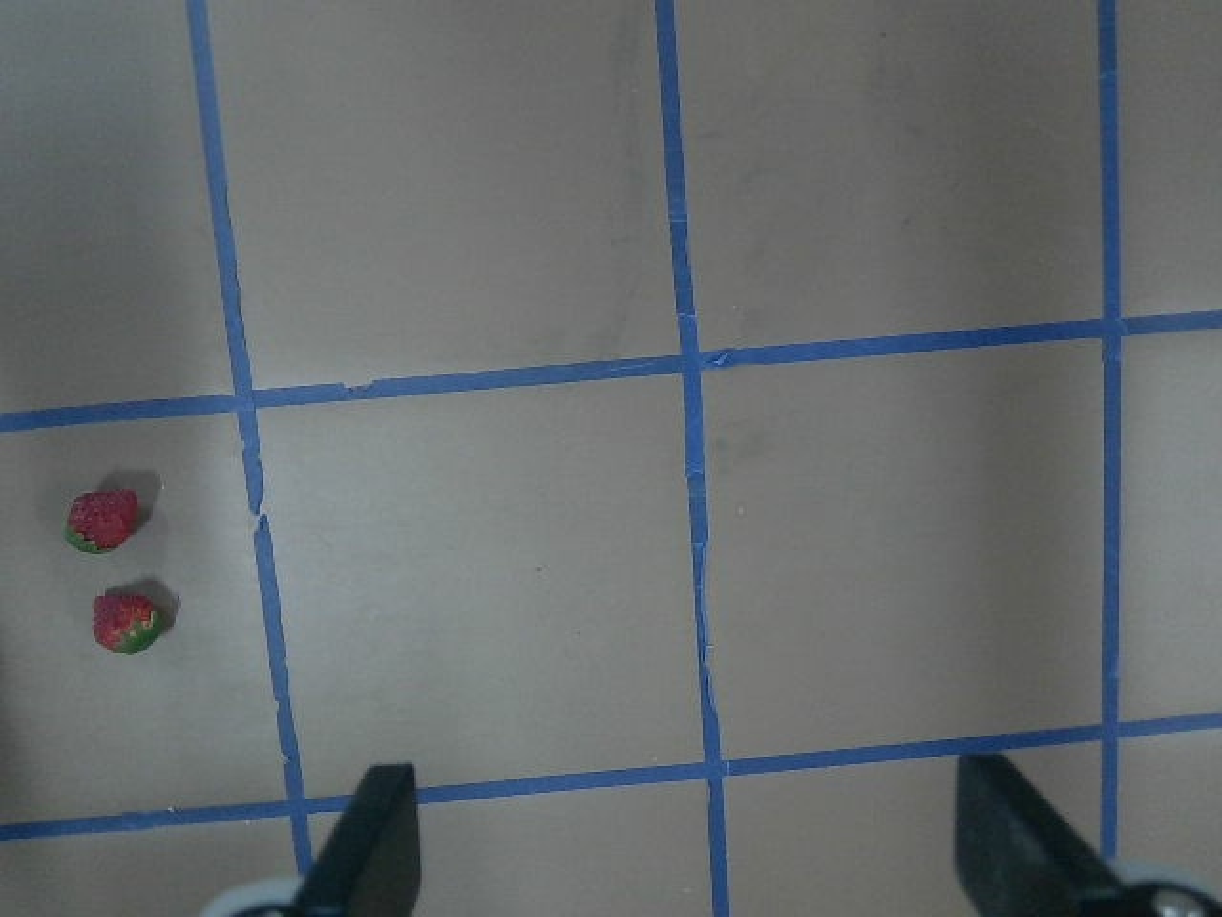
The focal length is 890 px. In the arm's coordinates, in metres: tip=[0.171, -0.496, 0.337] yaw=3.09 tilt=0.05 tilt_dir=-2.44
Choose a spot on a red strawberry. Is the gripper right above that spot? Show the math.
Red strawberry: pixel (100, 526)
Where the gripper would land: (619, 523)
Error right in the image ≈ -0.272 m
Error up in the image ≈ 0.011 m
Image right, in the arm's axes = (cos(yaw), sin(yaw)) = (cos(3.09), sin(3.09)) = (-0.999, 0.052)
Image up, in the arm's axes = (-sin(yaw), cos(yaw)) = (-0.052, -0.999)
Move = error right * image right + error up * image up = -0.272 * (-0.999, 0.052) + 0.011 * (-0.052, -0.999) = (0.271, -0.025) m
Target = tip + move = (0.171, -0.496) + (0.271, -0.025) = (0.442, -0.521) m
Distance to move = sqrt(0.271^2 + (-0.025)^2) = 0.272 m
Lined up (within 0.02 m)? 0.272 >= 0.02, so no
